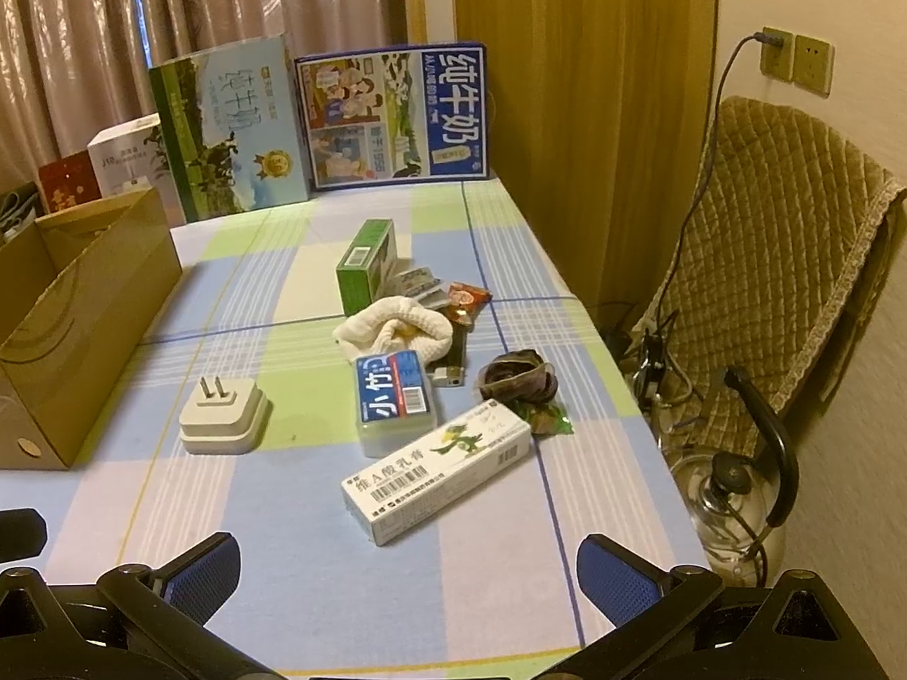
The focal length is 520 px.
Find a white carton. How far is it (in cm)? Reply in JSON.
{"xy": [438, 471], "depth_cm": 32.2}
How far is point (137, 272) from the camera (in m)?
0.499
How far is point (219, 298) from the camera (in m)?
0.560
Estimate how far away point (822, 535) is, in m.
0.635
